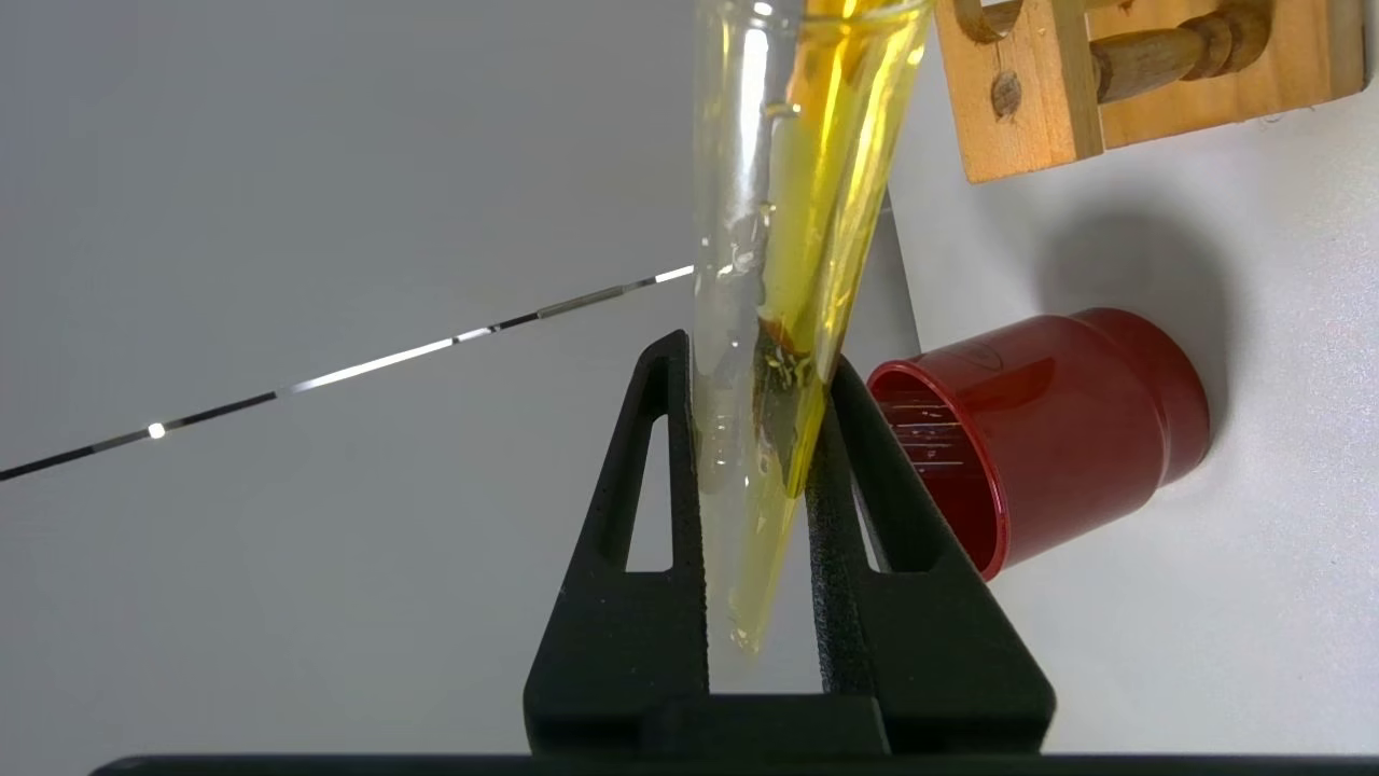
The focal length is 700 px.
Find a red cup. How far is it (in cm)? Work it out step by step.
Pixel: (1046, 413)
Edge pixels: (1007, 327), (1100, 523)
Size in pixels = √((1100 - 1007)² + (523 - 327)²) = 217 px
True size ≈ 7.3 cm
Distance from the camera = focal length · true size / size in pixels = 700 · 7.3 / 217 = 23.5 cm
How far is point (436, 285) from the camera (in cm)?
34.0
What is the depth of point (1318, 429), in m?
0.205
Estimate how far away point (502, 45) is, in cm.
33.0
